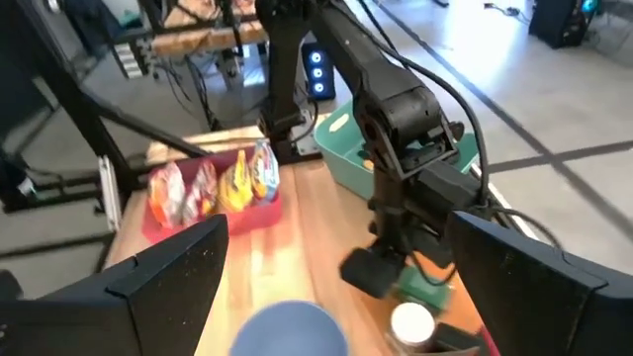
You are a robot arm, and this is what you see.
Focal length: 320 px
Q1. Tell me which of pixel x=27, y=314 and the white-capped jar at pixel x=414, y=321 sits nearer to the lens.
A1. Pixel x=27, y=314.

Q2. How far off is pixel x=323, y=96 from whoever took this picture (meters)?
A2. Approx. 2.22 m.

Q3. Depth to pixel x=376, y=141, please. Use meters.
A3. Approx. 0.32 m.

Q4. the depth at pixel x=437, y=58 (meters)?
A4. Approx. 2.99 m.

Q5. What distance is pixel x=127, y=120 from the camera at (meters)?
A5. Approx. 0.62 m.

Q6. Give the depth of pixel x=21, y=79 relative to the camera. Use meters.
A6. Approx. 2.71 m.

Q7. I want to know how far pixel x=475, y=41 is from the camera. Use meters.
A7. Approx. 3.21 m.

